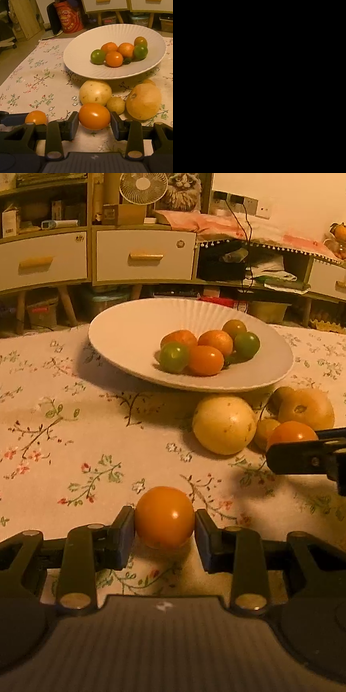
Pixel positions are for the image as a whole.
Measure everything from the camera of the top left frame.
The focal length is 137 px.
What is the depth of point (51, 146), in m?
0.064
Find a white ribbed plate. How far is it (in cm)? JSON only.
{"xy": [77, 50], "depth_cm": 30.0}
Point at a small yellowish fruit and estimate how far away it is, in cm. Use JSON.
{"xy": [116, 105], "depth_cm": 19.0}
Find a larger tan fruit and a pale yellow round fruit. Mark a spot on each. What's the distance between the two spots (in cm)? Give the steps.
Larger tan fruit: pixel (143, 102), depth ≈ 16.2 cm
Pale yellow round fruit: pixel (95, 92), depth ≈ 19.9 cm
Gap in the image plane ≈ 6.1 cm
Depth gap = 19.9 − 16.2 = 3.7 cm
Straight-line distance = √(gap in the image plane² + depth gap²) = √(6.1² + 3.7²) = 7.1 cm
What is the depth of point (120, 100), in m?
0.193
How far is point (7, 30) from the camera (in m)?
1.594
